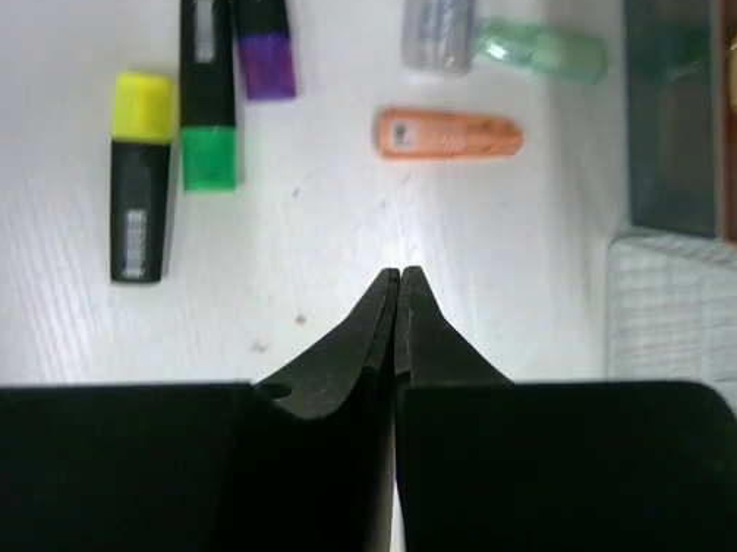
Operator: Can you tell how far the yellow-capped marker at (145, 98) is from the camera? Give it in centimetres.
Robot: Around 28.3 centimetres.
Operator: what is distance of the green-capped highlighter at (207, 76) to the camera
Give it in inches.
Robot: About 11.4 inches.
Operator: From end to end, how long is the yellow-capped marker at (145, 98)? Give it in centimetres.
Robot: About 10.3 centimetres, I think.
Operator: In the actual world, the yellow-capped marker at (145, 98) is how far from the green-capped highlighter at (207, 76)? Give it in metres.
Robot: Roughly 0.031 metres.
